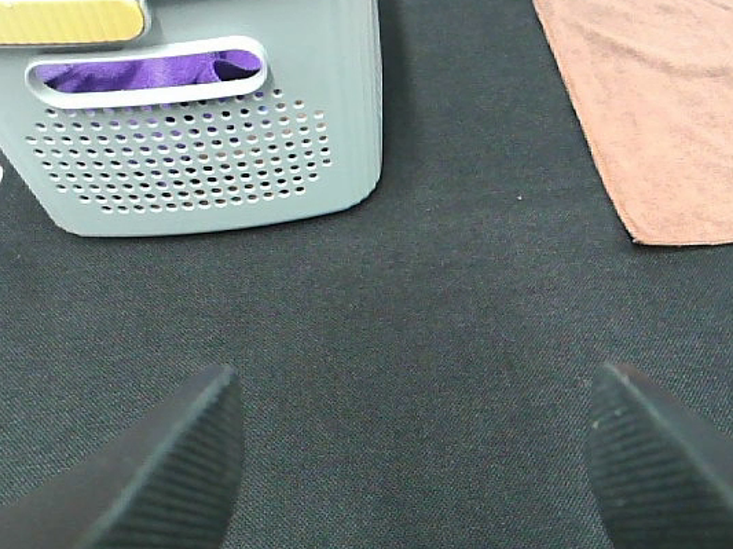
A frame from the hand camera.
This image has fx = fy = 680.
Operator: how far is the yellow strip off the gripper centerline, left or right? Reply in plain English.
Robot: The off-center distance of the yellow strip from the gripper centerline is 16.3 cm to the left.
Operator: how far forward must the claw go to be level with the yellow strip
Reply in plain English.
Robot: Ignoring sideways offset, the yellow strip is ahead of the fingertips along the approach axis by 23.7 cm.
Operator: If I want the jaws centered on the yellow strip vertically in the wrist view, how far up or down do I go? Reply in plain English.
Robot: In the wrist view, the vertical jog that puts the tool tip in line with the yellow strip is 5.3 cm up.
